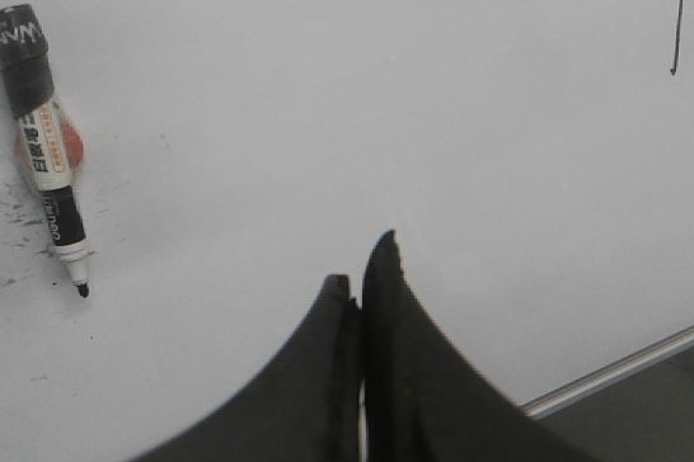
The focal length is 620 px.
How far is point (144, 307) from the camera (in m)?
0.340
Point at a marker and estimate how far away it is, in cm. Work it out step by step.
Position in the image: (19, 42)
Edge pixels: (10, 6), (87, 294)
Span in the image = sqrt((87 - 10)^2 + (294 - 6)^2) = 298 px
Physical span: about 13.7 cm
Distance = focal length * physical span / span in the image = 620 * 13.7 / 298 = 28.5 cm
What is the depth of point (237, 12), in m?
0.317
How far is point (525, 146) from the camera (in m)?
0.395
